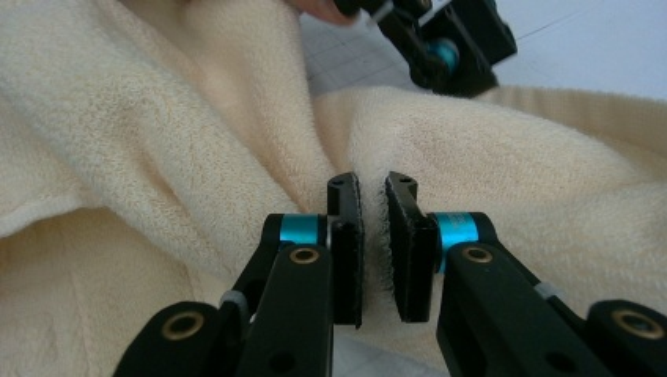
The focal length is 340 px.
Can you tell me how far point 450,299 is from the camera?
0.07 meters

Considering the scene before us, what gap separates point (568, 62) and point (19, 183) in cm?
27.4

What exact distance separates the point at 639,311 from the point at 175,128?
0.13 m

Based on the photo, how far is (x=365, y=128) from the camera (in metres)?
0.13

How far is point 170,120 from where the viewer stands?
11.7 cm

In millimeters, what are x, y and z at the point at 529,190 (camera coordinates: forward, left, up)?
(130, -75, -1)

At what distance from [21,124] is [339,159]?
11.6 centimetres

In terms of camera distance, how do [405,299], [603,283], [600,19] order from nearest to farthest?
[405,299]
[603,283]
[600,19]

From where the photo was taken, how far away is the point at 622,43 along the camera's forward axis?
20.9 cm

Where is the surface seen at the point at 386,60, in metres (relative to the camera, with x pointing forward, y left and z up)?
(0.220, -0.034, 0.082)

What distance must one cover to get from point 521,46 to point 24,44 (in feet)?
0.84

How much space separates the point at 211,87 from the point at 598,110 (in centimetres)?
18.0

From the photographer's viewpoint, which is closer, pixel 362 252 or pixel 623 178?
pixel 362 252

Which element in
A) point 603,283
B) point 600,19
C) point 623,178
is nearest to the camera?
point 603,283

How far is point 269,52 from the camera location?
6.09 inches

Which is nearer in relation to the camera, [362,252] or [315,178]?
[362,252]

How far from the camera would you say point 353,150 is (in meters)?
0.12

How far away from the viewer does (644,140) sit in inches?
5.39

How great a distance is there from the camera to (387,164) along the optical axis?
119 millimetres

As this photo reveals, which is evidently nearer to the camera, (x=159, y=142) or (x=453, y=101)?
(x=159, y=142)

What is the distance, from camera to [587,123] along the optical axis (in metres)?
0.16

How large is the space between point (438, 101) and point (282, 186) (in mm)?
79

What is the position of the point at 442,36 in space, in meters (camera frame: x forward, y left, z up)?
(0.154, -0.050, 0.069)
